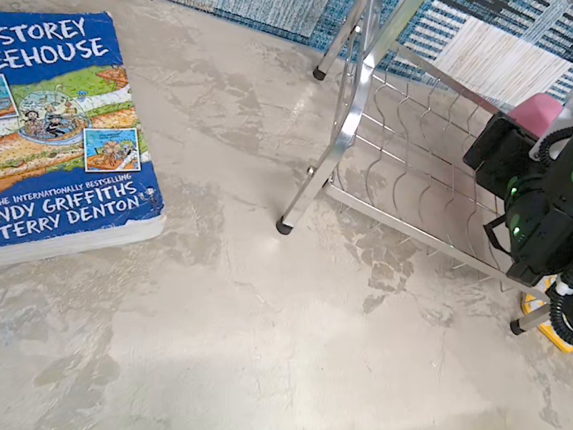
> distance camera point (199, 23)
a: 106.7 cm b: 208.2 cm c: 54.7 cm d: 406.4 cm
c
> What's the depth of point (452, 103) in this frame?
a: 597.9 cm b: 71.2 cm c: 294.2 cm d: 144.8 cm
b
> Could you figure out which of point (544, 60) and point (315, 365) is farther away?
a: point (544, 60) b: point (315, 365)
a
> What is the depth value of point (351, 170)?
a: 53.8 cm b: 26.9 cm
a
